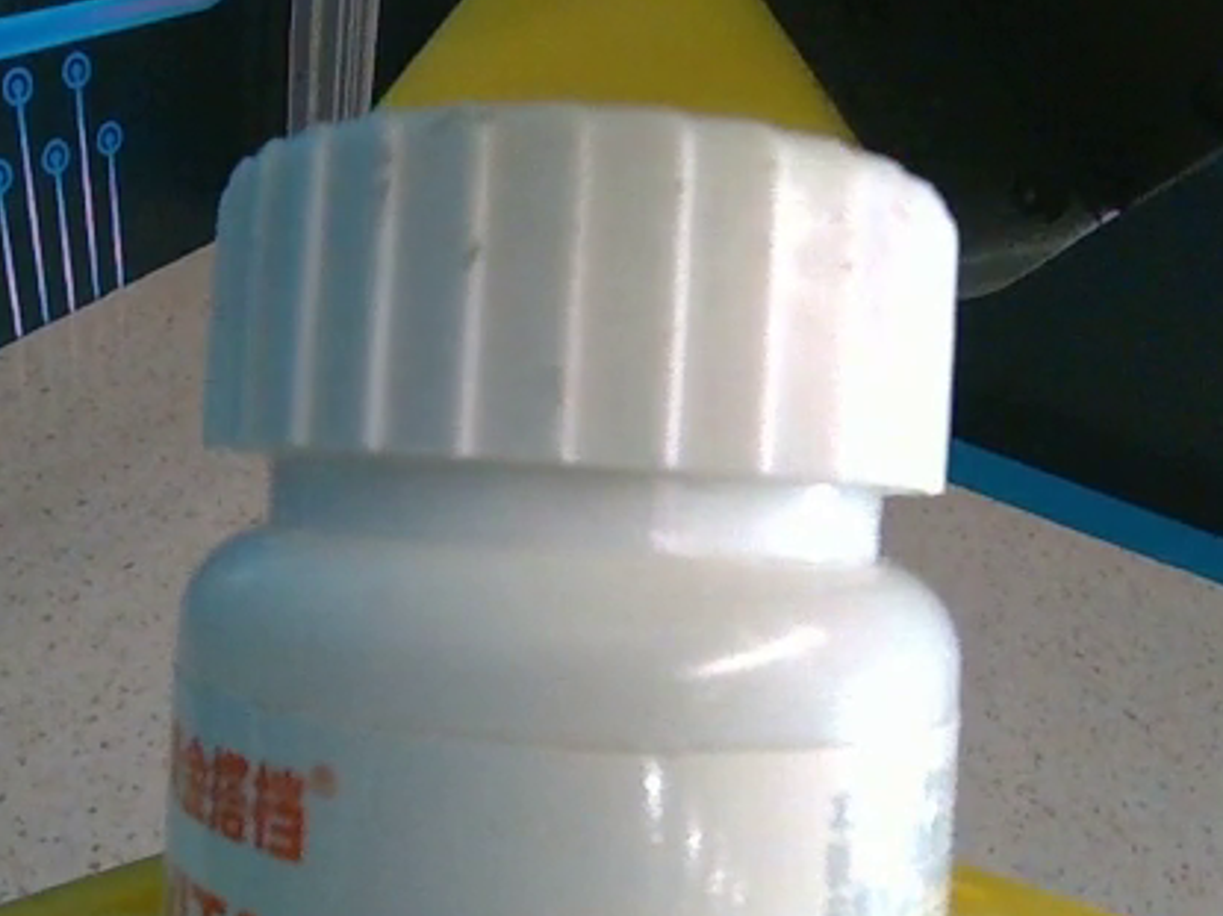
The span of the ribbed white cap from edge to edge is 15 mm.
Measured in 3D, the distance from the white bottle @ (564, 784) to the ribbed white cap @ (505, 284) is 20 mm.
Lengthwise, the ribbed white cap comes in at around 36 mm.
